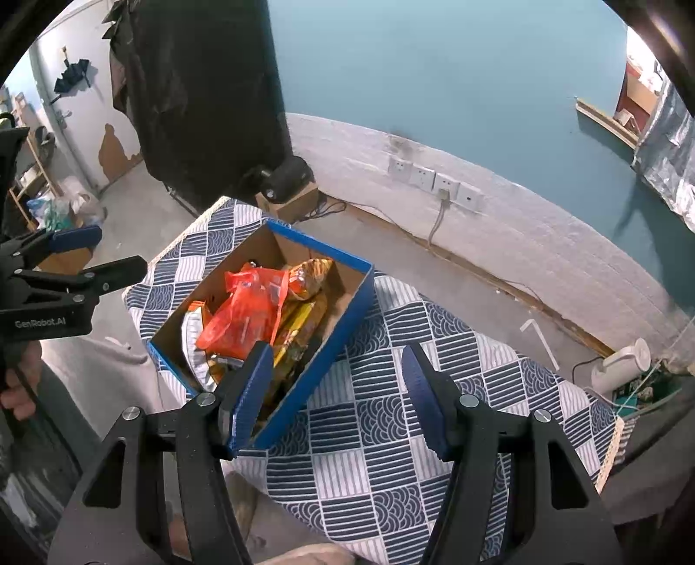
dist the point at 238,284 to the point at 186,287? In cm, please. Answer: Close to 26.9 cm.
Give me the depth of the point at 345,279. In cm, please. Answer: The point at 345,279 sits about 46.5 cm away.
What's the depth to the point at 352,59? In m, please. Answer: About 0.628 m.
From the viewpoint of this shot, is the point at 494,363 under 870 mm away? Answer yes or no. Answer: yes
